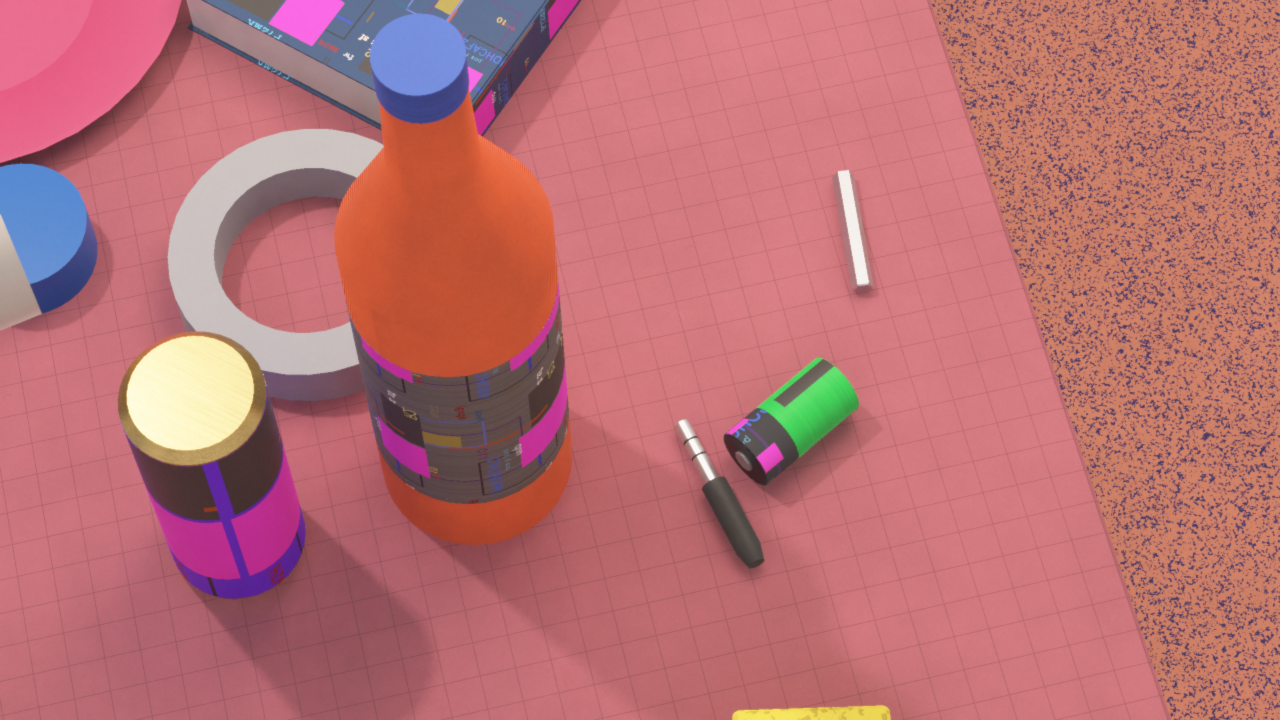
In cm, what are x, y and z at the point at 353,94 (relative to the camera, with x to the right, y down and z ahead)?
(-12.0, -11.1, 128.9)

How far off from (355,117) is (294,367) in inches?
5.22

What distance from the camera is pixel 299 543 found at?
1199 mm

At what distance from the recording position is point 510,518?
119.7 cm

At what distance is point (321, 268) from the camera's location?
1269 mm

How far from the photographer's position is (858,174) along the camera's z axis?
1285 mm

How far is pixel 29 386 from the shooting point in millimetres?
1247

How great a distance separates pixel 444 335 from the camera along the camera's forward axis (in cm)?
105.0

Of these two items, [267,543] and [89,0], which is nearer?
[267,543]

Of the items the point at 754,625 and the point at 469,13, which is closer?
the point at 754,625

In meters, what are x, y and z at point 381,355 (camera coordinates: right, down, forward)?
(-0.091, -0.002, 1.082)

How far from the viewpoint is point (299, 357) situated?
1224 mm

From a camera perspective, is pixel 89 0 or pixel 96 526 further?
pixel 89 0

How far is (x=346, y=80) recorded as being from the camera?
1281 mm

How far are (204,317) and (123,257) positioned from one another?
0.061 m

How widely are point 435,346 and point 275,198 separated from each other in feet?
0.794

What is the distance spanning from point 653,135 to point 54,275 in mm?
254

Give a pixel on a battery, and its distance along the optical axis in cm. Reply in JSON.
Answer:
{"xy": [791, 421], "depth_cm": 120.7}
